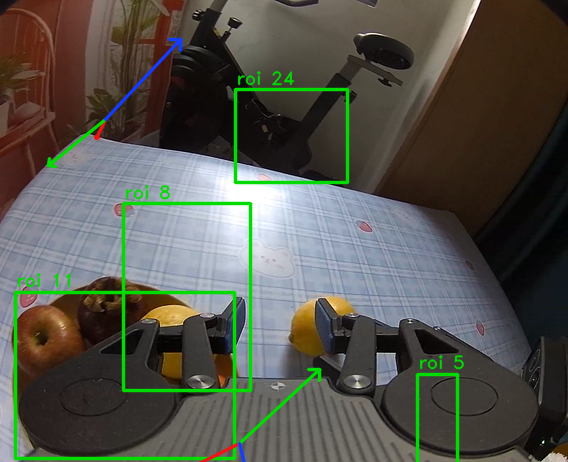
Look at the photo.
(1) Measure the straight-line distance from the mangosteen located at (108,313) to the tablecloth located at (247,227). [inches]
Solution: 7.6 inches.
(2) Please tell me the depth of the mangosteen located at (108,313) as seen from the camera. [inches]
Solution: 5.2 inches.
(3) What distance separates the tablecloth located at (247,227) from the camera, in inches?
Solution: 12.0 inches.
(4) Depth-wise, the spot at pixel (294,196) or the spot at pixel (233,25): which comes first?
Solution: The spot at pixel (294,196).
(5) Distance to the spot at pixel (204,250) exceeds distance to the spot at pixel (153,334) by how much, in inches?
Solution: 7.2 inches.
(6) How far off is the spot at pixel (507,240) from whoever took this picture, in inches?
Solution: 18.6 inches.
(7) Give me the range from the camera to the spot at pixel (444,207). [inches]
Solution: 21.7 inches.
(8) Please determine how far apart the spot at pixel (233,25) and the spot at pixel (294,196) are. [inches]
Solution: 29.4 inches.
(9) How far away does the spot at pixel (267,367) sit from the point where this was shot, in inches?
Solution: 7.9 inches.
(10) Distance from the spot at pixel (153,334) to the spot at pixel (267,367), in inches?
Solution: 5.6 inches.
